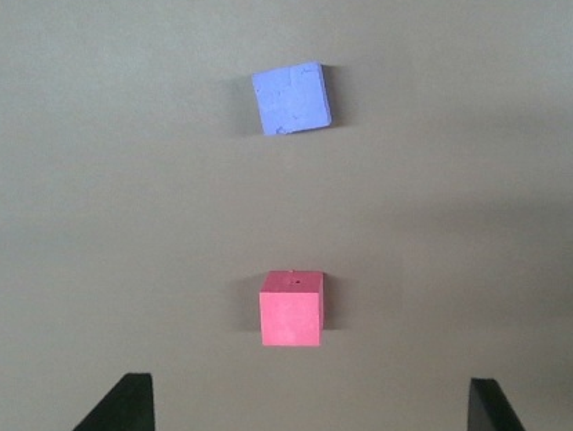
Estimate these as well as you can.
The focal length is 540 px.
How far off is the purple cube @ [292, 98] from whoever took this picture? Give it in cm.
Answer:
49.5 centimeters.
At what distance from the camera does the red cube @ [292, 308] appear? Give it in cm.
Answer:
54.5 centimeters.
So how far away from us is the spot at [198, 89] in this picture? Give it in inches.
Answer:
22.1 inches.
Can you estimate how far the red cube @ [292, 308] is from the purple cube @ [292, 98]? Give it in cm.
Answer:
20.8 centimeters.
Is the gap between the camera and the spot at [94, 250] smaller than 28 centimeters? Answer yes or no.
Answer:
No.
